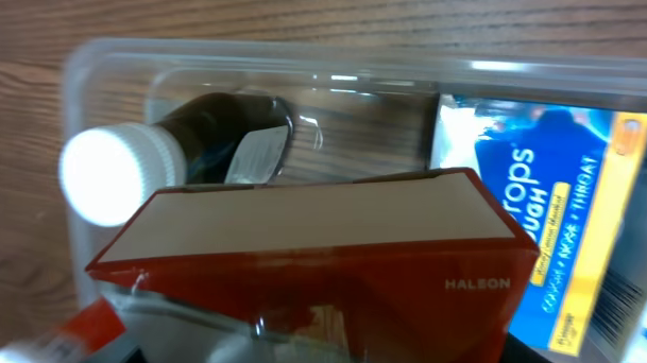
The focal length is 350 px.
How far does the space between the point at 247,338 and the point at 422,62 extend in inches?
6.40

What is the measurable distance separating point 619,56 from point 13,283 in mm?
447

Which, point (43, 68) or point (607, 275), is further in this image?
point (43, 68)

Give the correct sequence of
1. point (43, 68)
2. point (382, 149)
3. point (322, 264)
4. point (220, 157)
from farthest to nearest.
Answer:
point (43, 68), point (382, 149), point (220, 157), point (322, 264)

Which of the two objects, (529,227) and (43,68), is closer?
(529,227)

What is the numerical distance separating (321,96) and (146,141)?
0.374ft

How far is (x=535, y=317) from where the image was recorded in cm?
16.1

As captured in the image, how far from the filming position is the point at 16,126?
0.249 meters

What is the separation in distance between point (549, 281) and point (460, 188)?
0.119m

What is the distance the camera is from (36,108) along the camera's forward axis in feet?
0.793

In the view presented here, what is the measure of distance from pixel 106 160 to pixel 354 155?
12.9cm

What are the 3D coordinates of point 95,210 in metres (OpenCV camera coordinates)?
(-0.069, 0.009, 0.102)

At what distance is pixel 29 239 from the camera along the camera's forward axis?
10.71 inches

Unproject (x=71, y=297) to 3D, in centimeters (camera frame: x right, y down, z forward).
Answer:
(-20.6, 9.5, 27.6)

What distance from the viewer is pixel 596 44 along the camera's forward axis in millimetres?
161

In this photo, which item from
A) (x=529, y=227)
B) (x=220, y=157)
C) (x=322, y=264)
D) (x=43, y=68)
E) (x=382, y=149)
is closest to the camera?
(x=322, y=264)

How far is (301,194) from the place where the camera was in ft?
0.241

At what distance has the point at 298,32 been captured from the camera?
190 mm

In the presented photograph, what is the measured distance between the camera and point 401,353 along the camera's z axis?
0.061 metres

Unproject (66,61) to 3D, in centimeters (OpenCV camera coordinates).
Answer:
(-17.5, -8.2, 22.7)

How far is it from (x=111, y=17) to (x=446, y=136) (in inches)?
8.51

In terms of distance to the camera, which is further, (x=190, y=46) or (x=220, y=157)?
(x=190, y=46)

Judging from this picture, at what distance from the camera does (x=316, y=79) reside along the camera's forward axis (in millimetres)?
193
